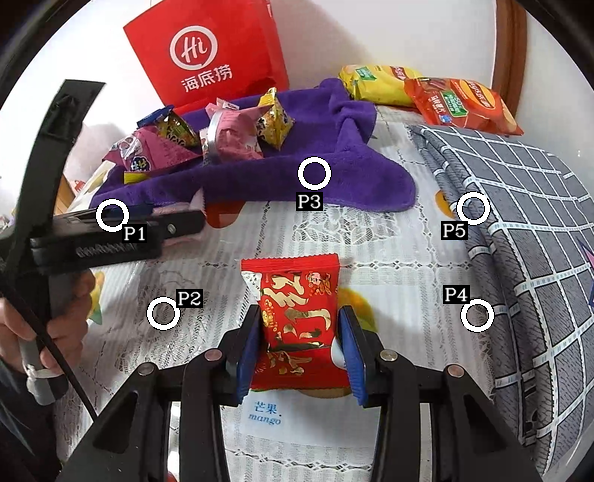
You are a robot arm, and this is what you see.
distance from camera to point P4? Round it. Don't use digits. Ten centimetres
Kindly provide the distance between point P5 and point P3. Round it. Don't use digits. Twelve centimetres
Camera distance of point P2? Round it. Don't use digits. Fourteen centimetres
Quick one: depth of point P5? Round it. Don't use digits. Thirteen centimetres
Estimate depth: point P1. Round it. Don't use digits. Sixteen centimetres
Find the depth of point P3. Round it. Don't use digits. Seventeen centimetres
